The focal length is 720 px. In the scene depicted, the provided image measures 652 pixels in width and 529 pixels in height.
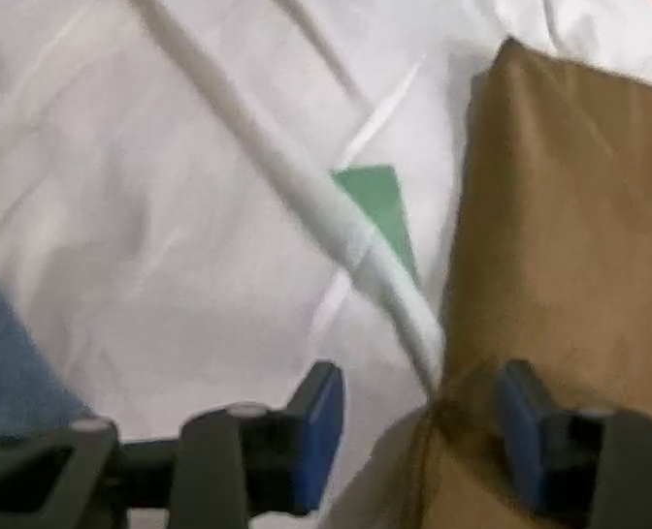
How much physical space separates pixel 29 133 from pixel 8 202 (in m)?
0.028

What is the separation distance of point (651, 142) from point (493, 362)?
16.1cm

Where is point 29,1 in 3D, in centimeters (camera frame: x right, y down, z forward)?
(-12.2, -10.2, 25.7)

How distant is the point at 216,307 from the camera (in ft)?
0.697

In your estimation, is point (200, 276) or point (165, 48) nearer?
point (200, 276)

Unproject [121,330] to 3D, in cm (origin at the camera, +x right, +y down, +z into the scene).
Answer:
(-6.0, 2.0, 20.5)

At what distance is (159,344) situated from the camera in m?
0.203

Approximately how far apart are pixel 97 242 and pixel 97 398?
52 mm

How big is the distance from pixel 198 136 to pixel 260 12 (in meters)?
0.074

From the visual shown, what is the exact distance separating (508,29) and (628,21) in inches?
3.11

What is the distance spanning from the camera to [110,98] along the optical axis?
0.814 feet

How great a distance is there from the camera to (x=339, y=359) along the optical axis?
213 millimetres

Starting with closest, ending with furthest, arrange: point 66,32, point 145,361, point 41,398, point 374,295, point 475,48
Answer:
point 41,398 < point 145,361 < point 374,295 < point 66,32 < point 475,48

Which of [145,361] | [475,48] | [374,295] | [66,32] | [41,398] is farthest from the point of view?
[475,48]

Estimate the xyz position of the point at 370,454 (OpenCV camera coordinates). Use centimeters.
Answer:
(1.2, 5.5, 20.2)

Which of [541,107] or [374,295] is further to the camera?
[541,107]

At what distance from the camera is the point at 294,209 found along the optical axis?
0.238 meters

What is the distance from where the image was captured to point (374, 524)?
0.194m

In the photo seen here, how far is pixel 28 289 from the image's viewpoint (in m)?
0.209

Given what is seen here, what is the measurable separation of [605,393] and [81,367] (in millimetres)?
169

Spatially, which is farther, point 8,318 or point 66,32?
point 66,32

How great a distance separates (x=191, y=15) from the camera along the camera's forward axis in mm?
276

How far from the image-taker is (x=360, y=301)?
0.224 m
